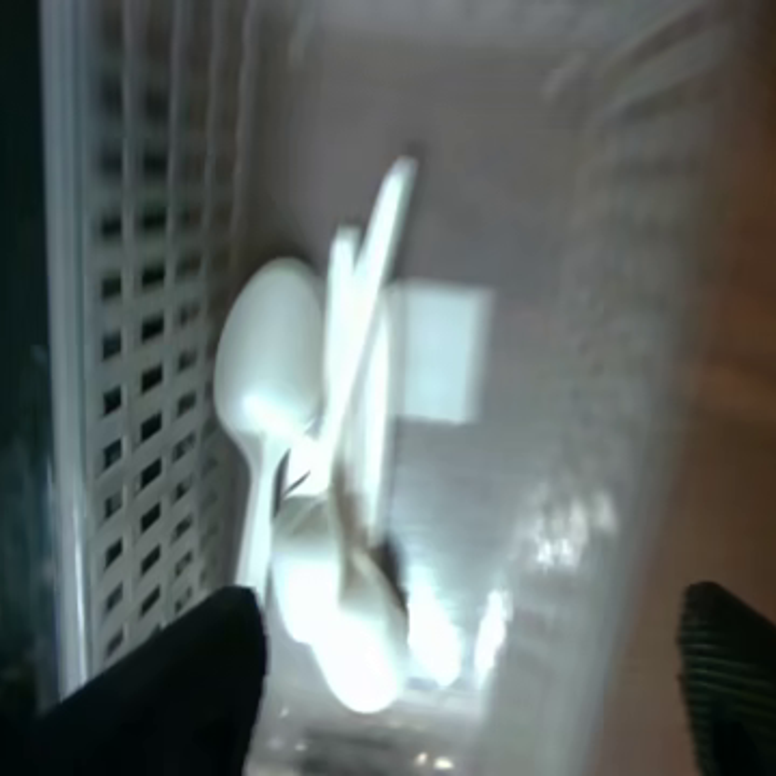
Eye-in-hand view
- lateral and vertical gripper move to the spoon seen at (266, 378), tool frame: 6 centimeters left, 2 centimeters down
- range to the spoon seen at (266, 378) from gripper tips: 15 centimeters
